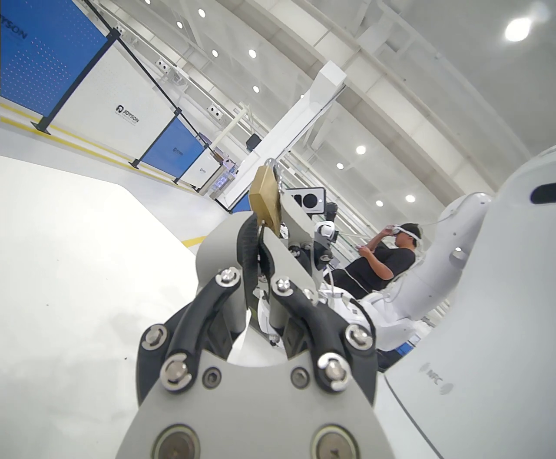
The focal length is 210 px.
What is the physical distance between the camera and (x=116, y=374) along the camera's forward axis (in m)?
0.232

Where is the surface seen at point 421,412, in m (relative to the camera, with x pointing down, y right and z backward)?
(0.161, 0.142, -0.169)

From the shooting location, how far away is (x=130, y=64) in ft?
6.689

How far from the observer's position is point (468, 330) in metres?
0.197

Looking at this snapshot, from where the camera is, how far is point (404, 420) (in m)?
0.176

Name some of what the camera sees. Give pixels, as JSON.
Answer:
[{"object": "ceiling", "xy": [391, 65]}]

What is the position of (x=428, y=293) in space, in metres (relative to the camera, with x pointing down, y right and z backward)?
(0.130, 0.350, -0.423)

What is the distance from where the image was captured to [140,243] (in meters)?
0.493

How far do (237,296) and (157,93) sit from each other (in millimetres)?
3332

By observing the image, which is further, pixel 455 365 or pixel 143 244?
pixel 143 244

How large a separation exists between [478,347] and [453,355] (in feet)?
0.076

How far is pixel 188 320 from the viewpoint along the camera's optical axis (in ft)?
0.235

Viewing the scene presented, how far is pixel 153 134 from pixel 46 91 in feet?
4.858

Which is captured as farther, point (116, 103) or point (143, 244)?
point (116, 103)

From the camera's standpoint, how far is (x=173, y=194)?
12.097 feet

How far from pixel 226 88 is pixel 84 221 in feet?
24.114

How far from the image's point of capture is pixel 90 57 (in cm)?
169.4

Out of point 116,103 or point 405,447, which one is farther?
point 116,103
